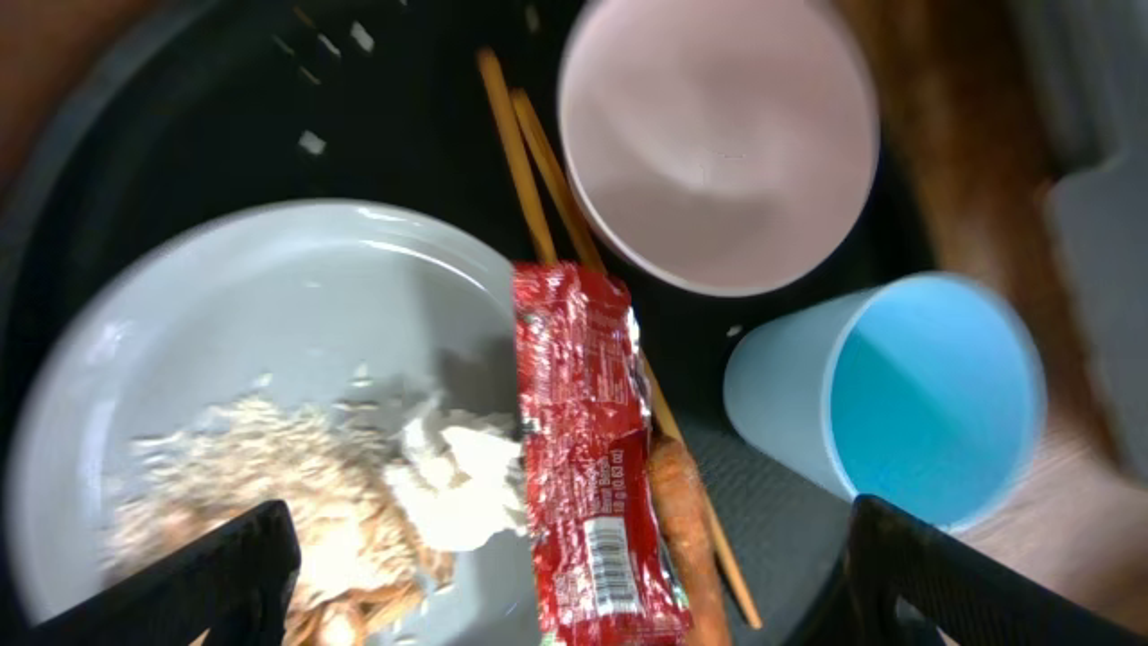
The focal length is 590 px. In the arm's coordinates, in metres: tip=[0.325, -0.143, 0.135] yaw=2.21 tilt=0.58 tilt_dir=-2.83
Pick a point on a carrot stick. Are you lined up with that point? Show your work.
Carrot stick: at (693, 537)
Where the gripper would land: (507, 448)
Gap right in the picture: about 0.072 m
Gap up in the picture: about -0.034 m
Picture right, in the arm's axes = (cos(yaw), sin(yaw)) = (cos(2.21), sin(2.21)) = (-0.597, 0.803)
Picture up, in the arm's axes = (-sin(yaw), cos(yaw)) = (-0.803, -0.597)
Move = gap right * picture right + gap up * picture up = 0.072 * (-0.597, 0.803) + (-0.034) * (-0.803, -0.597) = (-0.016, 0.078) m
New position = tip + move = (0.325, -0.143) + (-0.016, 0.078) = (0.309, -0.065) m
Distance to move = sqrt((-0.016)^2 + 0.078^2) = 0.080 m
Lined up (within 0.02 m)? 0.080 >= 0.02, so no
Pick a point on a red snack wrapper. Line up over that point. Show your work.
Red snack wrapper: at (589, 447)
Where the gripper would land: (507, 448)
Gap right in the picture: about 0.026 m
Gap up in the picture: about 0.002 m
Picture right, in the arm's axes = (cos(yaw), sin(yaw)) = (cos(2.21), sin(2.21)) = (-0.597, 0.803)
Picture up, in the arm's axes = (-sin(yaw), cos(yaw)) = (-0.803, -0.597)
Move = gap right * picture right + gap up * picture up = 0.026 * (-0.597, 0.803) + 0.002 * (-0.803, -0.597) = (-0.017, 0.020) m
New position = tip + move = (0.325, -0.143) + (-0.017, 0.020) = (0.308, -0.123) m
Distance to move = sqrt((-0.017)^2 + 0.020^2) = 0.026 m
Lined up to begin with (within 0.02 m)? 0.026 >= 0.02, so no
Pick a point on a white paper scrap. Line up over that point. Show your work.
White paper scrap: at (456, 488)
Where the gripper would land: (507, 448)
Gap right in the picture: about -0.017 m
Gap up in the picture: about -0.016 m
Picture right, in the arm's axes = (cos(yaw), sin(yaw)) = (cos(2.21), sin(2.21)) = (-0.597, 0.803)
Picture up, in the arm's axes = (-sin(yaw), cos(yaw)) = (-0.803, -0.597)
Move = gap right * picture right + gap up * picture up = -0.017 * (-0.597, 0.803) + (-0.016) * (-0.803, -0.597) = (0.023, -0.004) m
New position = tip + move = (0.325, -0.143) + (0.023, -0.004) = (0.348, -0.147) m
Distance to move = sqrt(0.023^2 + (-0.004)^2) = 0.023 m
Lined up to begin with (within 0.02 m)? 0.023 >= 0.02, so no
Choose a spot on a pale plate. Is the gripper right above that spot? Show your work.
Pale plate: at (269, 307)
Where the gripper would land: (507, 448)
Gap right in the picture: about -0.084 m
Gap up in the picture: about 0.048 m
Picture right, in the arm's axes = (cos(yaw), sin(yaw)) = (cos(2.21), sin(2.21)) = (-0.597, 0.803)
Picture up, in the arm's axes = (-sin(yaw), cos(yaw)) = (-0.803, -0.597)
Move = gap right * picture right + gap up * picture up = -0.084 * (-0.597, 0.803) + 0.048 * (-0.803, -0.597) = (0.012, -0.096) m
New position = tip + move = (0.325, -0.143) + (0.012, -0.096) = (0.337, -0.239) m
Distance to move = sqrt(0.012^2 + (-0.096)^2) = 0.097 m
Lined up (within 0.02 m)? 0.097 >= 0.02, so no
